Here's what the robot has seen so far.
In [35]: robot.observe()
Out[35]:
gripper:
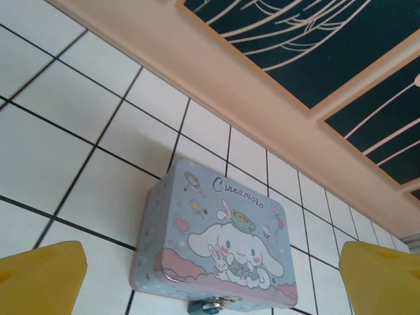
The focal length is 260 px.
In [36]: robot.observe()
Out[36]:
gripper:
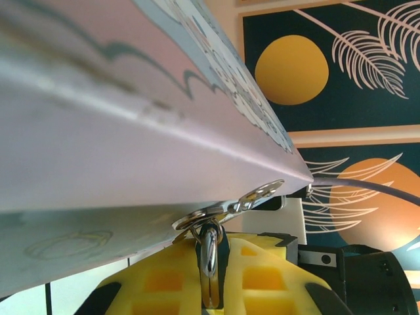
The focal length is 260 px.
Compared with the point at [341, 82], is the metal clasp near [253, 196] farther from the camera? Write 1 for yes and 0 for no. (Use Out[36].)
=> 0
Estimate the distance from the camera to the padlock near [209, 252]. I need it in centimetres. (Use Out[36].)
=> Looks like 7.3 cm.
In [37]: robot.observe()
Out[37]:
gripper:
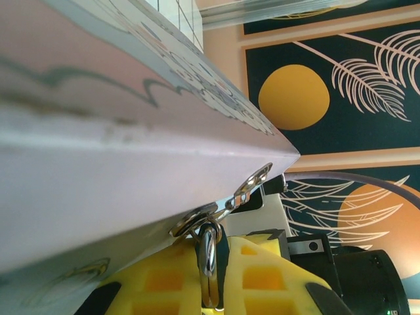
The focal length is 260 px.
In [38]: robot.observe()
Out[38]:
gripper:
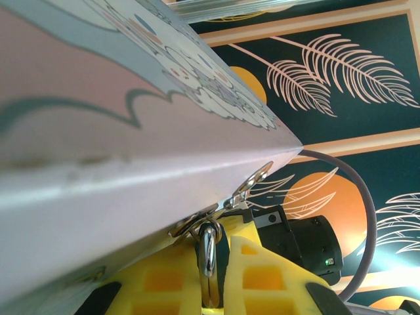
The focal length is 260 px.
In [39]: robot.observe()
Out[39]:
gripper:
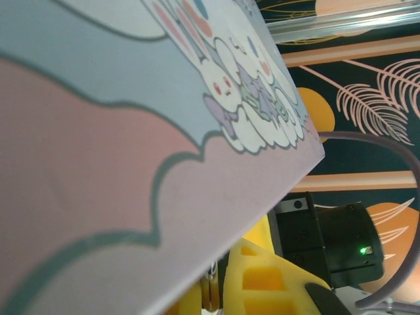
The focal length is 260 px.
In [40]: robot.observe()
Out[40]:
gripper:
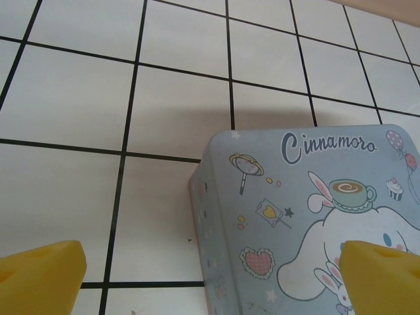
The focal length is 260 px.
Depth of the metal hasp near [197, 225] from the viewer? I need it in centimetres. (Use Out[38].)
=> About 8.3 cm.
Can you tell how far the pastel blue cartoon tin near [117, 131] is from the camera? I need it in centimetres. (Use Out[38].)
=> Estimated at 4.2 cm.
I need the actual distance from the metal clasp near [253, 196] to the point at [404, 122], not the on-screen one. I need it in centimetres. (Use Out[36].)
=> About 69.4 cm, straight-line.
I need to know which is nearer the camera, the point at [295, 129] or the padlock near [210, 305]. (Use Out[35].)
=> That's the padlock near [210, 305].
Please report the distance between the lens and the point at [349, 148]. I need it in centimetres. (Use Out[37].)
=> Close to 64.6 cm.
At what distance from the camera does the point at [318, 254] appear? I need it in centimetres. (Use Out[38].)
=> It's roughly 24.1 cm from the lens.
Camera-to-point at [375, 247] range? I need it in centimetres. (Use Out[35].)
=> About 8.2 cm.
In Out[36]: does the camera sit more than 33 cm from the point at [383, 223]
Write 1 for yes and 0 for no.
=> 1
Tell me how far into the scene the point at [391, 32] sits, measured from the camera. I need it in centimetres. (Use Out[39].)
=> The depth is 68.2 cm.
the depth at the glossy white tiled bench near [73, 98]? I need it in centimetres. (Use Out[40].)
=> Around 22.5 cm.
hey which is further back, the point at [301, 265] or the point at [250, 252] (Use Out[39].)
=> The point at [301, 265], by depth.
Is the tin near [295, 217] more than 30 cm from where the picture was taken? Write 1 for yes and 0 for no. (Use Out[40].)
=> 0
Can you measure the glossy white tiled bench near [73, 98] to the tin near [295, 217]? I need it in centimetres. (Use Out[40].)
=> The distance is about 20.4 cm.
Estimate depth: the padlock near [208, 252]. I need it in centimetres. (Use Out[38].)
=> 7.5 cm, roughly.
